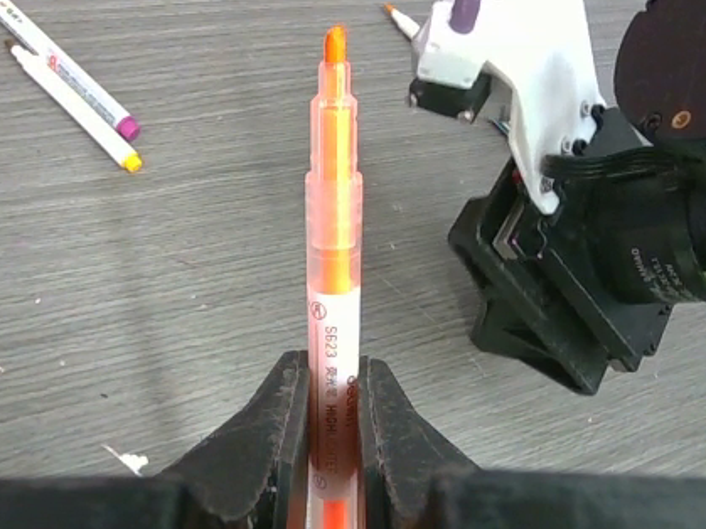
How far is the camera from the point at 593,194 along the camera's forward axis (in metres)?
0.243

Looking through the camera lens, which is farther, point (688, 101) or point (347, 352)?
point (688, 101)

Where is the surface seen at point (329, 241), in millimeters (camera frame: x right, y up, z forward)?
(-4, 4, 117)

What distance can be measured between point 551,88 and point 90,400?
0.223 m

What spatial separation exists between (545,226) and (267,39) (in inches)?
8.16

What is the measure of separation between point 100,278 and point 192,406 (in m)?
0.072

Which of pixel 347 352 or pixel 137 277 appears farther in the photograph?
pixel 137 277

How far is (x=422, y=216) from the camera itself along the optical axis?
1.192ft

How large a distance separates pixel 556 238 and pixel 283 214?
14.9 cm

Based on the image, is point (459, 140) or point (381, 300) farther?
point (459, 140)

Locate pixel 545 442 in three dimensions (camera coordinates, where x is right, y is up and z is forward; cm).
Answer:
(10.1, -9.4, 34.5)

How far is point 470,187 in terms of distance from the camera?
380 mm

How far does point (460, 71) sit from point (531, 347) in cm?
14.6

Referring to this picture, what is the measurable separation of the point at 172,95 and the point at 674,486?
0.337m

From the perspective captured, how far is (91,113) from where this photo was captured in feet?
1.028

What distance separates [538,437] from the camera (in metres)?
0.345

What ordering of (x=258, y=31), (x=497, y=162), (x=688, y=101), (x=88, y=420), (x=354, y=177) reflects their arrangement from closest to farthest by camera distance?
1. (x=354, y=177)
2. (x=688, y=101)
3. (x=88, y=420)
4. (x=258, y=31)
5. (x=497, y=162)

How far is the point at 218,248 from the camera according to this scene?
0.321 meters

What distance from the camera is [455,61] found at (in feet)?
0.698

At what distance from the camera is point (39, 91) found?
0.316 metres

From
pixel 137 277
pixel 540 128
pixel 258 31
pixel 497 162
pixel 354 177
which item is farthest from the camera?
pixel 497 162

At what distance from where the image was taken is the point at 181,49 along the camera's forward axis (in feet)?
1.141

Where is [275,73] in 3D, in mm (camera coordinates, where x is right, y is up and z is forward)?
(-42, 103, 361)
